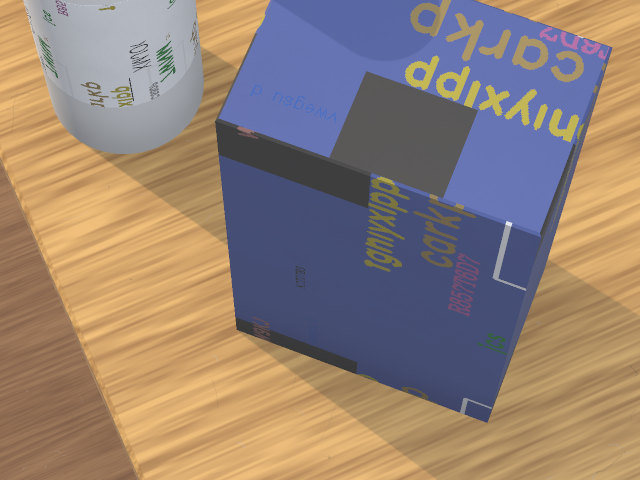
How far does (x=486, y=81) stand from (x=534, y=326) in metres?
0.180

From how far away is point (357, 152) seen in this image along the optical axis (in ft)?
1.783

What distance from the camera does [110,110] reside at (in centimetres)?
70.3

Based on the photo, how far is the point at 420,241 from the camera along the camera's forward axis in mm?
570

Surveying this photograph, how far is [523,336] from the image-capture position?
710 millimetres

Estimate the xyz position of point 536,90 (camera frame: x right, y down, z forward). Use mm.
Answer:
(62, -43, 551)

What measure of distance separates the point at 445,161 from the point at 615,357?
0.192 meters

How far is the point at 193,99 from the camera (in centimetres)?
73.2

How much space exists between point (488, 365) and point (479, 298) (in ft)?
0.184

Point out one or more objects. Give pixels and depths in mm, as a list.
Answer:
- box (401, 184): 540 mm

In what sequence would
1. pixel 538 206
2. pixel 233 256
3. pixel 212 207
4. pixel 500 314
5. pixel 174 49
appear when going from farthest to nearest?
pixel 212 207, pixel 174 49, pixel 233 256, pixel 500 314, pixel 538 206

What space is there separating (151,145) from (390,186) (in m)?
0.212

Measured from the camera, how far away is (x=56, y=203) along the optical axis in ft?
2.395

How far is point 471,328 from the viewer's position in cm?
61.8

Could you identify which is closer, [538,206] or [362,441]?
[538,206]

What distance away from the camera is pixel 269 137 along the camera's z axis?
545 mm

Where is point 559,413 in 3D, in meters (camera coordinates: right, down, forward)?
(0.087, 0.063, 0.699)

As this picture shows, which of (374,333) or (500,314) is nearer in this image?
(500,314)
